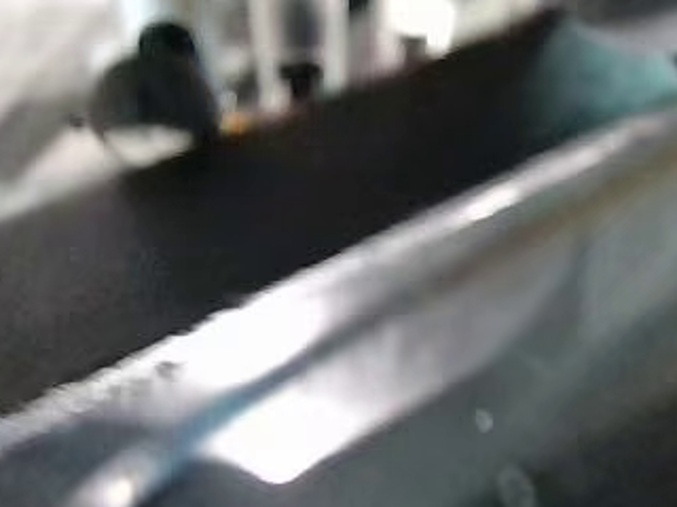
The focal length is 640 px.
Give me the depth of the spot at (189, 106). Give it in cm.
10.5
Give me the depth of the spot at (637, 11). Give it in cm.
6.6
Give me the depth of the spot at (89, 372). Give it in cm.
7.8
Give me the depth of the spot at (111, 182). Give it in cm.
10.4
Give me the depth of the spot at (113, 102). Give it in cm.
10.4
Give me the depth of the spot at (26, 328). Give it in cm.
8.2
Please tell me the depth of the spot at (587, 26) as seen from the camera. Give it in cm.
7.2
